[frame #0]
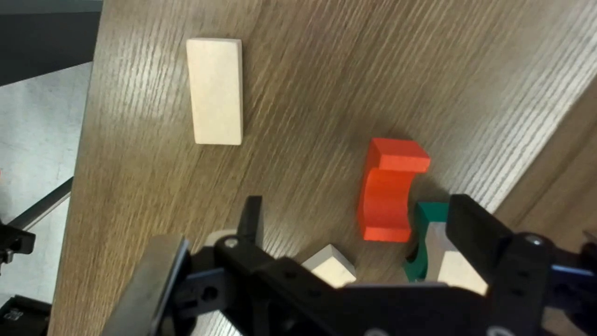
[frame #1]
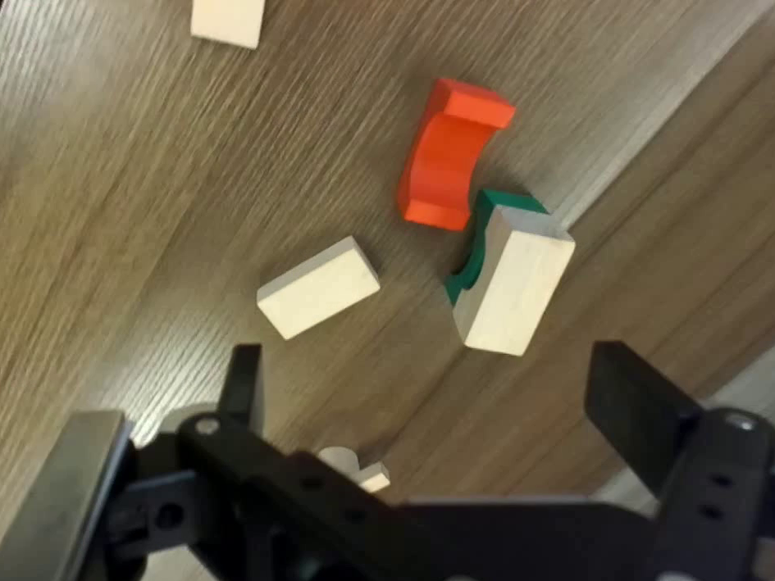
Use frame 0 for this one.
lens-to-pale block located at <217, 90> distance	19.4 centimetres
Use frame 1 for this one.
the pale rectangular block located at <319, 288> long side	6.2 centimetres
